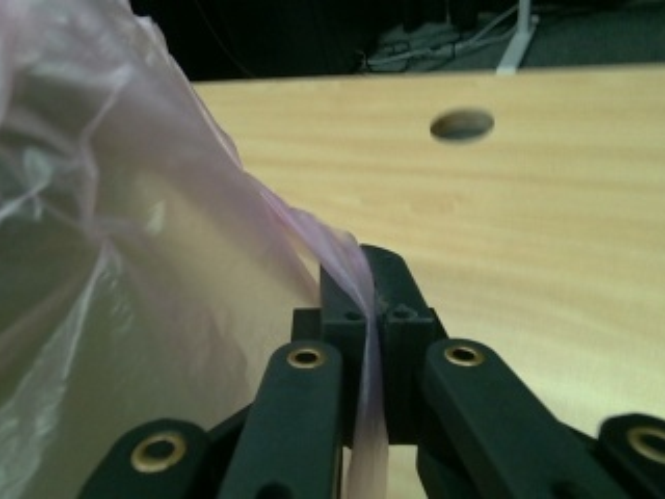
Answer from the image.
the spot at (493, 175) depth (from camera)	31 cm.
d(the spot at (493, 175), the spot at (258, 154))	20 cm.
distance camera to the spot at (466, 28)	192 cm.
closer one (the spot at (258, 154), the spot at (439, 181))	The spot at (439, 181).
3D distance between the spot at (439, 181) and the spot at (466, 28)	190 cm.
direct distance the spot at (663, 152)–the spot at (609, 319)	14 cm.
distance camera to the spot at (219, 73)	154 cm.
